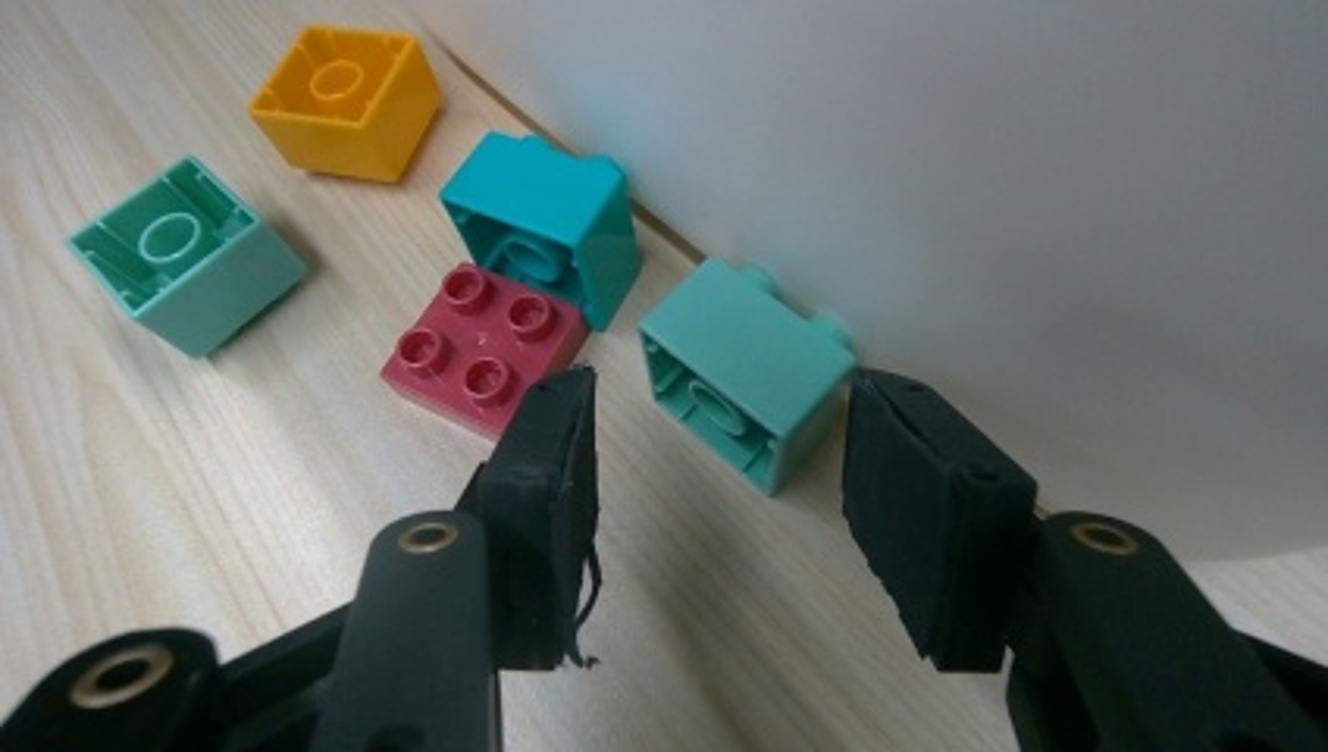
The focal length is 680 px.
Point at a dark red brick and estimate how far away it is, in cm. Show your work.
Position in the image: (483, 349)
Edge pixels: (440, 411), (529, 290)
Apparent size = sqrt((529 - 440)^2 + (411 - 290)^2) = 150 px
True size ≈ 3.0 cm
Depth = focal length * true size / apparent size = 680 * 3.0 / 150 = 13.6 cm
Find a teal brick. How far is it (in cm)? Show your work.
Position in the image: (543, 220)
Edge pixels: (460, 163), (639, 267)
Apparent size = sqrt((639 - 460)^2 + (267 - 163)^2) = 207 px
True size ≈ 4.2 cm
Depth = focal length * true size / apparent size = 680 * 4.2 / 207 = 13.8 cm
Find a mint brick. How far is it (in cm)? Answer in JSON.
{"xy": [186, 252], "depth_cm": 14.3}
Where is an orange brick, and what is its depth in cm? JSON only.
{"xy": [346, 95], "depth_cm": 16.1}
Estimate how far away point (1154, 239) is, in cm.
6.3
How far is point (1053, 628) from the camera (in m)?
0.063
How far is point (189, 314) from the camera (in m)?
0.142
